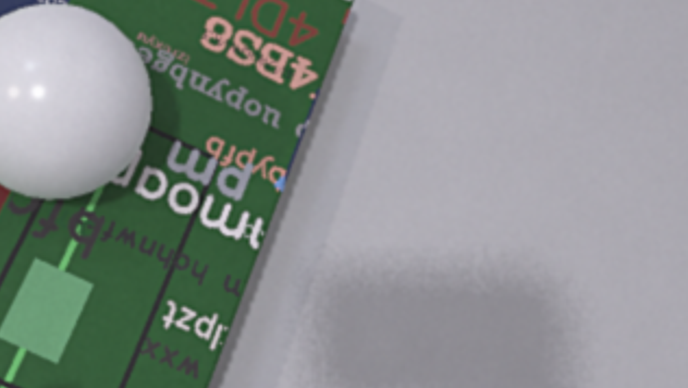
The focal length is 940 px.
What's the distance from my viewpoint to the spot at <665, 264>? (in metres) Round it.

0.27 m

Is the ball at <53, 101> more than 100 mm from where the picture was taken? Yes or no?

yes

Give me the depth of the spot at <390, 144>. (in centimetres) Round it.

25 cm

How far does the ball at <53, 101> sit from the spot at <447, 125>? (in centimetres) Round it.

13 cm

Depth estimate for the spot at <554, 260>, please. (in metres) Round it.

0.26 m

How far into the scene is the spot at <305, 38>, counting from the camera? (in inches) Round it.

9 in

